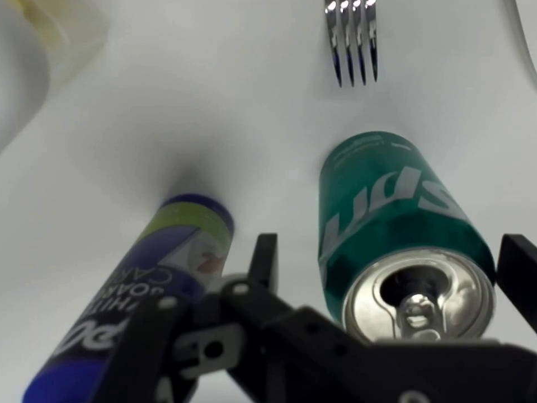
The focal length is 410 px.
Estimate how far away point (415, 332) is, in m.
0.147
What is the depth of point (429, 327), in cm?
14.7
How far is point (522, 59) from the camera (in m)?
0.214
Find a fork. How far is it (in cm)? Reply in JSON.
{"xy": [347, 34], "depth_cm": 19.9}
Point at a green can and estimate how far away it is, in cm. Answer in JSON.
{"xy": [401, 235], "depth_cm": 14.6}
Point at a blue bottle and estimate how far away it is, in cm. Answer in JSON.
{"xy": [138, 280], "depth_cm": 16.8}
